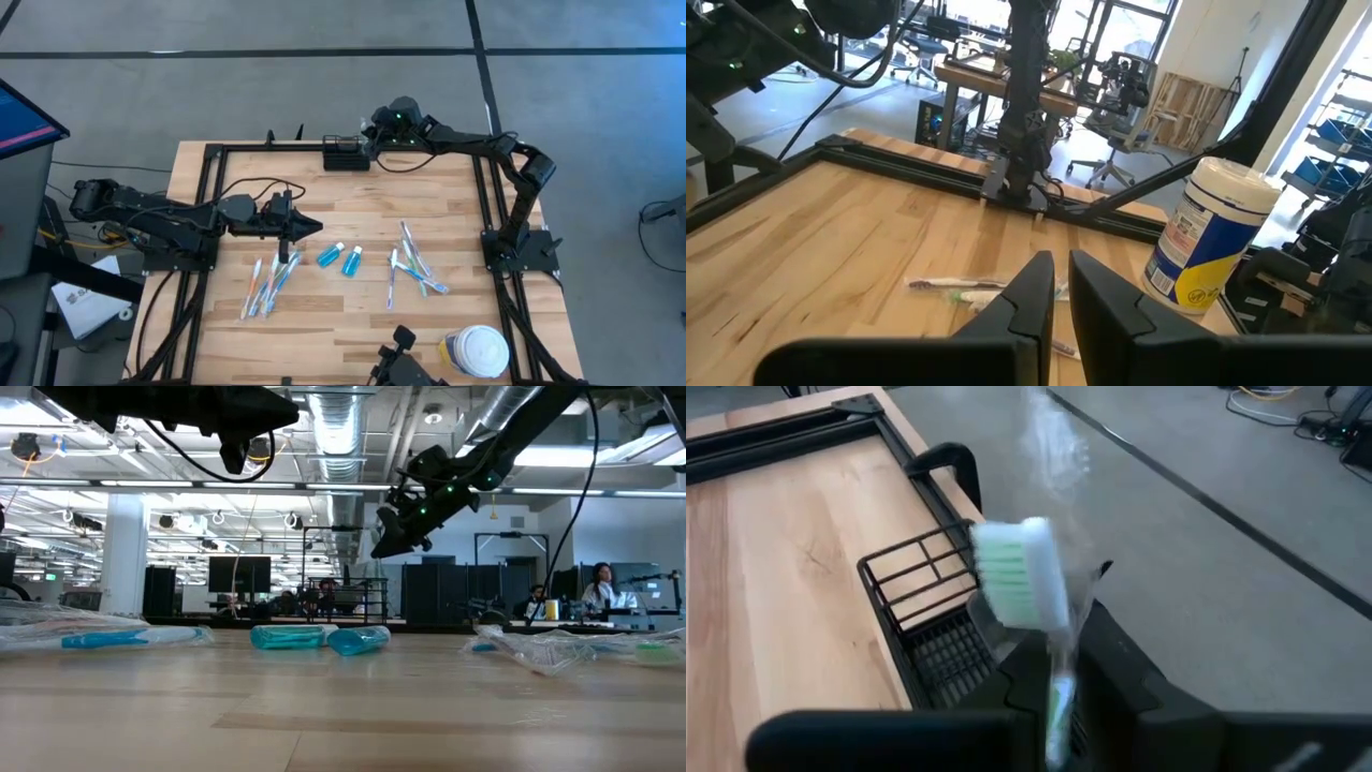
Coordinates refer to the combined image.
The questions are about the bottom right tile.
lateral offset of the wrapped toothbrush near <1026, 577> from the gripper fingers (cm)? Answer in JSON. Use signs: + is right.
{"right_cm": -1.1}
